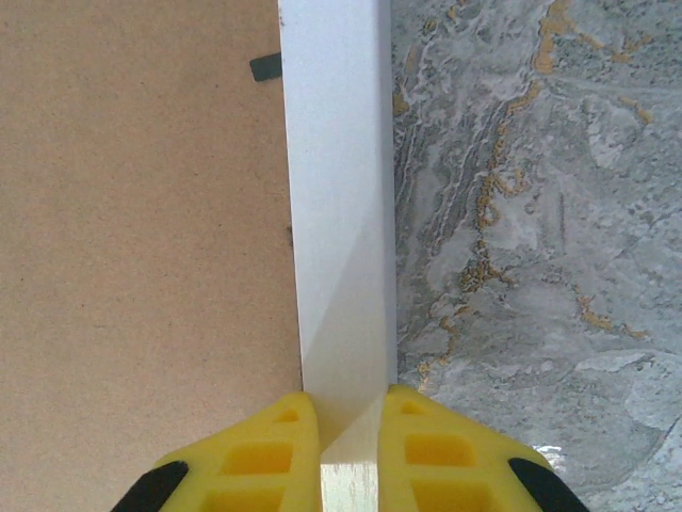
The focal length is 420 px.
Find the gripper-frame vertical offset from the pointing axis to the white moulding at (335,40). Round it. 8 cm up
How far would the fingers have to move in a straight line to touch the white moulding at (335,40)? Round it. Approximately 8 cm
